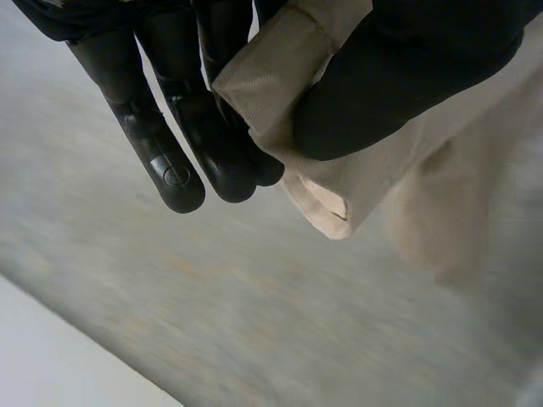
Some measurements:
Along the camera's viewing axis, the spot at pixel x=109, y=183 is 68.9 centimetres out.
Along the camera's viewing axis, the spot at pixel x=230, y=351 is 60.4 centimetres out.
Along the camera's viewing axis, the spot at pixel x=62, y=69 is 74.3 centimetres out.
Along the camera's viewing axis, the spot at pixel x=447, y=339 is 53.8 centimetres out.
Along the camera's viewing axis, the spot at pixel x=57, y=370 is 58.0 centimetres out.
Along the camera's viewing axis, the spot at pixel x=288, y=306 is 59.3 centimetres out.
